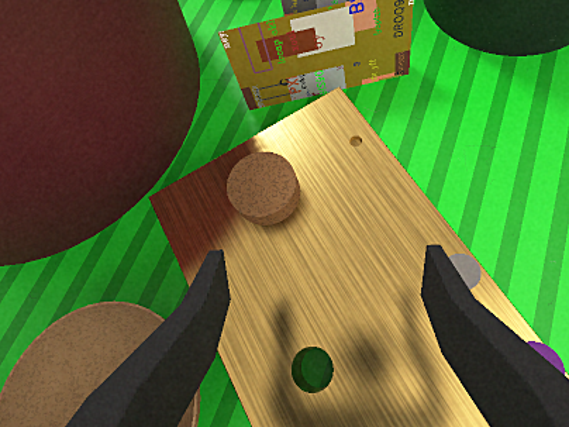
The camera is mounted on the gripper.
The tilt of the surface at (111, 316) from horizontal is 64°.
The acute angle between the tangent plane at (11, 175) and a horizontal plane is 84°.
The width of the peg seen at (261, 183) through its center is 3cm.
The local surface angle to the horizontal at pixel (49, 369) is 60°.
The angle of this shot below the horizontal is 68°.
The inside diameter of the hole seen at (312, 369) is 2cm.
